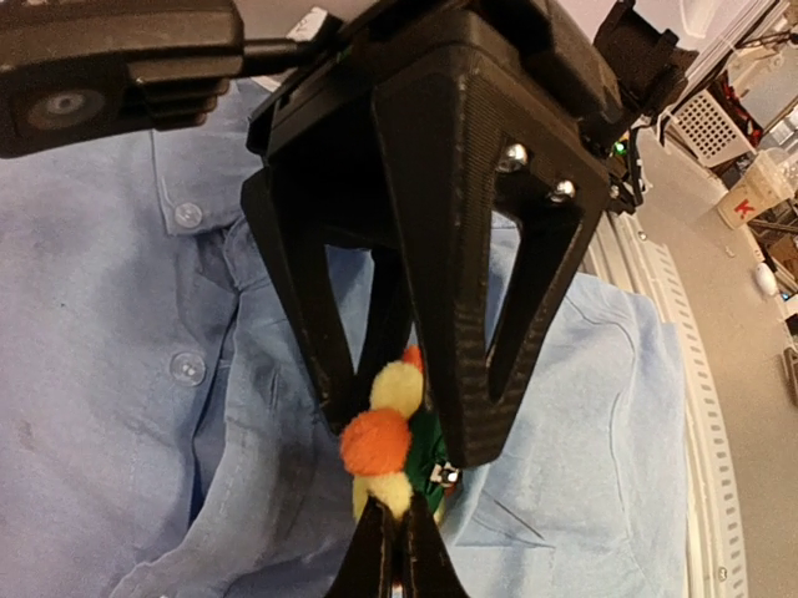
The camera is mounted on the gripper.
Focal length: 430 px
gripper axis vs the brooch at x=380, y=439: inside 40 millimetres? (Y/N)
Y

